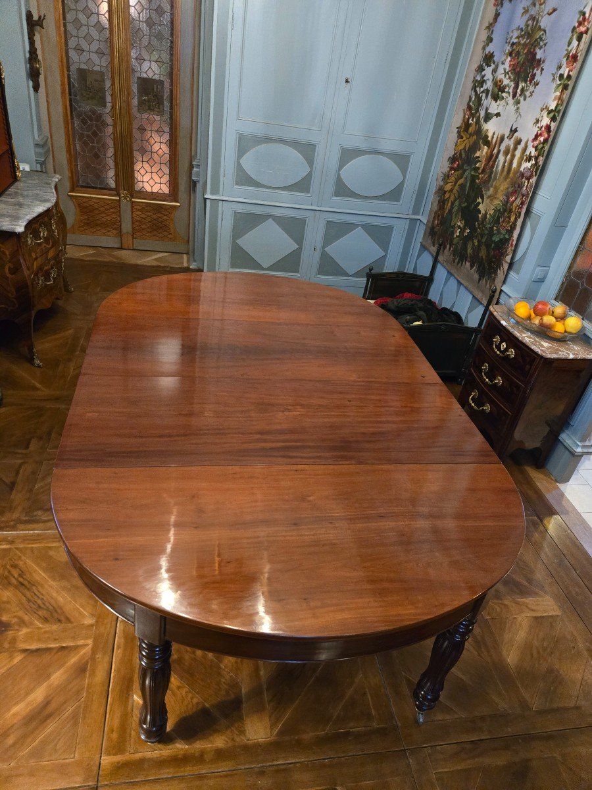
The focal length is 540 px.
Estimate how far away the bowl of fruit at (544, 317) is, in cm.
273.2
